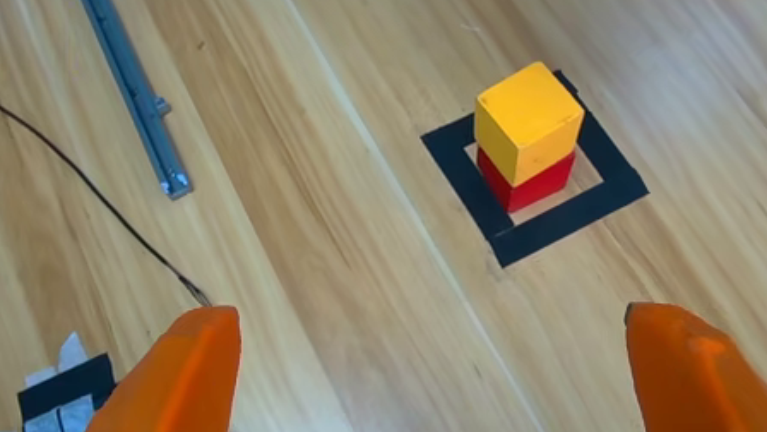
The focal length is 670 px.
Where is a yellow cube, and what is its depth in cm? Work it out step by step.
Position in the image: (528, 117)
Endpoints: (484, 151), (570, 94)
Apparent span = √((570 − 484)² + (151 − 94)²) = 103 px
Real span ≈ 5.3 cm
Depth = focal length × real span ÷ apparent span = 670 × 5.3 ÷ 103 = 34.5 cm
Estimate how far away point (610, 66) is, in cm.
43.5
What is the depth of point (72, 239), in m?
0.416
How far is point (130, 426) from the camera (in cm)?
10.1
